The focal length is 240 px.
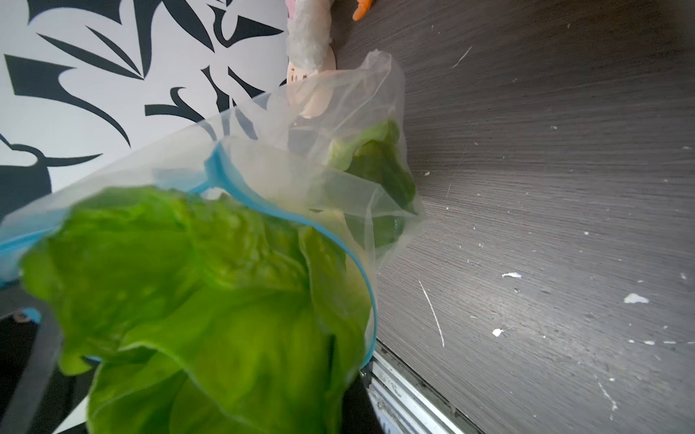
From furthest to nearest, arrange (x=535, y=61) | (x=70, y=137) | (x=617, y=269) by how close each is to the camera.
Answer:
(x=70, y=137)
(x=535, y=61)
(x=617, y=269)

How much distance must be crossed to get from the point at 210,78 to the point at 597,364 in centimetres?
72.7

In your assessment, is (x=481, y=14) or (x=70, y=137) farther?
(x=70, y=137)

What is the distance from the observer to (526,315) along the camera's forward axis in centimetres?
23.0

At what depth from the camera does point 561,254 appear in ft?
0.673

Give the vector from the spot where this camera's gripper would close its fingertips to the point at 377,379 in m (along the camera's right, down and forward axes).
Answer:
(0.073, 0.207, 0.322)

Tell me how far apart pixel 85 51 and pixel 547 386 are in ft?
2.603

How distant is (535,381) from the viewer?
229 mm

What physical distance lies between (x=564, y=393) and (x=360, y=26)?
0.463m

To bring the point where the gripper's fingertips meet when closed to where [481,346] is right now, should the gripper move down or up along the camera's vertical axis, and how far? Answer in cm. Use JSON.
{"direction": "down", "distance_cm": 8.0}

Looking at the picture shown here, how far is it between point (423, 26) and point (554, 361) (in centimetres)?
34.6

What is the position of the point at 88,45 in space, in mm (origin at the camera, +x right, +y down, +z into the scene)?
(-438, -291, 434)

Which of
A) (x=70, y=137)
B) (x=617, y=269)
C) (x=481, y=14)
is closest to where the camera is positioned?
(x=617, y=269)

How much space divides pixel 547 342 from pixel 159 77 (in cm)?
72.1

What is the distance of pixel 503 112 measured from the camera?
228 millimetres

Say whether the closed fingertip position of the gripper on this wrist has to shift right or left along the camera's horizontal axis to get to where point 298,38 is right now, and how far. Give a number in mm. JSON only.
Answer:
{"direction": "left", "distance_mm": 53}

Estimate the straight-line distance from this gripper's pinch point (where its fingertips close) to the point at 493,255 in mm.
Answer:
224

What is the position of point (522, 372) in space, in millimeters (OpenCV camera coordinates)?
(184, 140, 237)

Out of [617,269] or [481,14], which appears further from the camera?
[481,14]

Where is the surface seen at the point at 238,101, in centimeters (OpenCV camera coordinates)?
(-23.3, -26.7, 59.2)

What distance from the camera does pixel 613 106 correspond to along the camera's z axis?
173 millimetres

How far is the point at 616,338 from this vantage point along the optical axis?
18.4 centimetres

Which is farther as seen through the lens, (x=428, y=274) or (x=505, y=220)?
(x=428, y=274)

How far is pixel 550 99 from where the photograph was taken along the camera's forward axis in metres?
0.200

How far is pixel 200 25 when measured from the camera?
1.706 feet

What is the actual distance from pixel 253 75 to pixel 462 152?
543 mm

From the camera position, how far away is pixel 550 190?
20.7 centimetres
